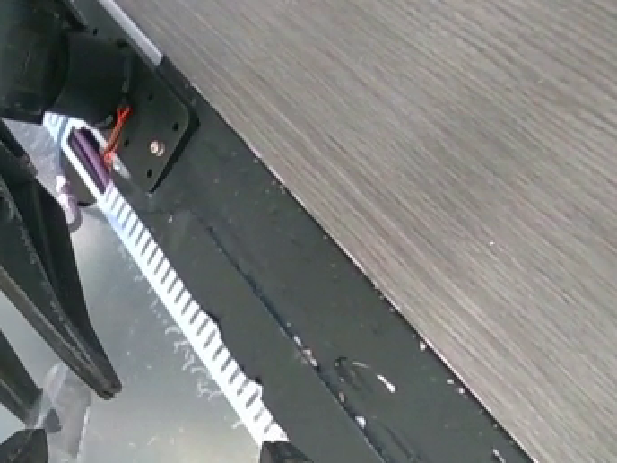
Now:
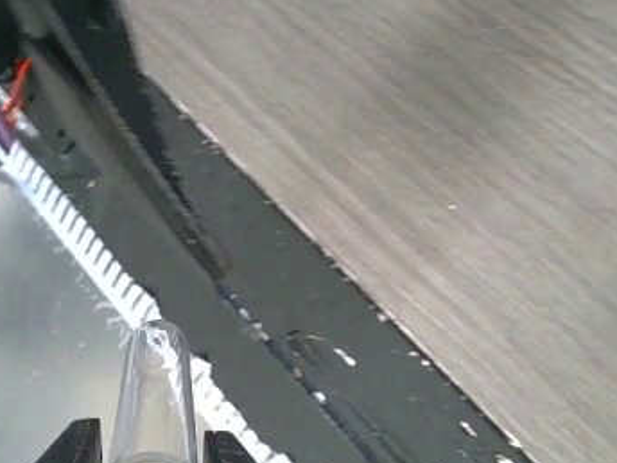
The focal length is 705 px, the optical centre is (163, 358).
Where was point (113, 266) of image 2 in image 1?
[184, 294]
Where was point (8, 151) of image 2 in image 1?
[102, 190]
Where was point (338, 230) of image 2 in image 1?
[385, 263]
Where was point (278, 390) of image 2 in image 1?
[323, 414]
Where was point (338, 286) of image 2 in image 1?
[384, 316]
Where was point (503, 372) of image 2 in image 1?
[533, 401]
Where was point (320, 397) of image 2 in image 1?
[361, 421]
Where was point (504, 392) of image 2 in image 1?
[534, 420]
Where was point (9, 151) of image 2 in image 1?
[104, 190]
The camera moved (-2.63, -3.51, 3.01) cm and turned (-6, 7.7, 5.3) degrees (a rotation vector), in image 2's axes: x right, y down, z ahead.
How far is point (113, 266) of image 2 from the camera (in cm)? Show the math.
Same point in image 1: (184, 294)
Lens distortion: small
Corrected for the turn = (184, 294) rotated by (6, -7.7, -5.3) degrees = (79, 221)
Disparity in y = 221 - 266 = -45 px
Pixels from centre = 221 - 358 = -137 px
Depth = (focal length * move down - pixels from centre * move ahead) / disparity = (705 * (-3.51) - (-137) * 3.01) / (-45) = (-2474.55 - (-412.37)) / (-45) = -2062.18 / (-45) = 45.8 cm
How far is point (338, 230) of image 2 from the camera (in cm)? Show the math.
Same point in image 1: (385, 263)
Lens distortion: small
Corrected for the turn = (385, 263) rotated by (6, -7.7, -5.3) degrees = (275, 175)
Disparity in x = 275 - 338 = -63 px
Pixels from centre = 275 - 163 = 112 px
Depth = (focal length * move right - pixels from centre * move ahead) / disparity = (705 * (-2.63) - 112 * 3.01) / (-63) = (-1854.15 - 337.12) / (-63) = -2191.27 / (-63) = 34.8 cm
